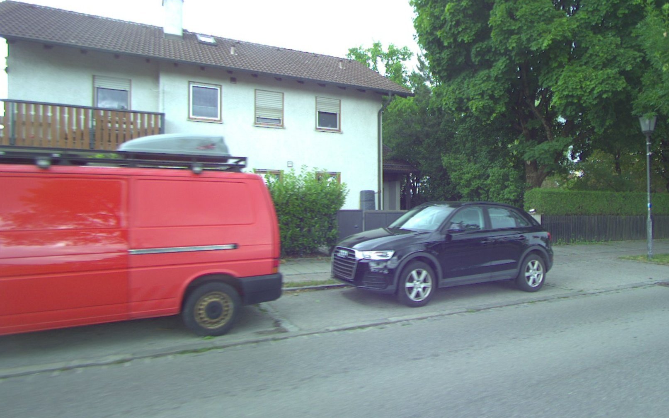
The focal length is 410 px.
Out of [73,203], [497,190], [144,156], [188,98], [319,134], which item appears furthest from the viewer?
[497,190]

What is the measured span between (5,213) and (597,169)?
22359mm

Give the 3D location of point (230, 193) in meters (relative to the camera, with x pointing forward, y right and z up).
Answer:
(4.99, -1.24, 0.19)

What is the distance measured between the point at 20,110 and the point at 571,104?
16939mm

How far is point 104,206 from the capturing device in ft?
14.5

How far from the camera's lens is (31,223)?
13.7ft

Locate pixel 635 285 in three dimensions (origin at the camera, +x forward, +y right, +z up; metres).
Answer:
(7.63, 5.87, -1.43)

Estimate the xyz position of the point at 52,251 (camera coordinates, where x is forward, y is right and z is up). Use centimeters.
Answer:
(419, -274, -39)

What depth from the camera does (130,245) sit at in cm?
449

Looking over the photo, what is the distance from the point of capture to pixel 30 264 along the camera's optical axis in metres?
4.14

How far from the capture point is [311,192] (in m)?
10.5

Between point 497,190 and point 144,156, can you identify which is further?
point 497,190

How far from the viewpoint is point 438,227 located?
649 cm

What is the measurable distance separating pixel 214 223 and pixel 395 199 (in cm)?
1860

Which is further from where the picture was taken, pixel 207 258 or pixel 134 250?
pixel 207 258

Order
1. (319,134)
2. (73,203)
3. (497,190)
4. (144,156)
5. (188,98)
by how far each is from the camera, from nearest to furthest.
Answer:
(73,203) < (144,156) < (188,98) < (319,134) < (497,190)

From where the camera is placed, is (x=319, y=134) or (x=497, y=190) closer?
(x=319, y=134)

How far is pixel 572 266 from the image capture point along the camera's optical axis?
969 cm

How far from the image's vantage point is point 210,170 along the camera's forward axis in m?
5.01

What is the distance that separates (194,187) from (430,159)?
15.6m

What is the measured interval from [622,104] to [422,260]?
35.4 ft

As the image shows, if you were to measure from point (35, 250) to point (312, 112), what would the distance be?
12194mm

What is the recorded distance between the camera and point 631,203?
17.0 meters
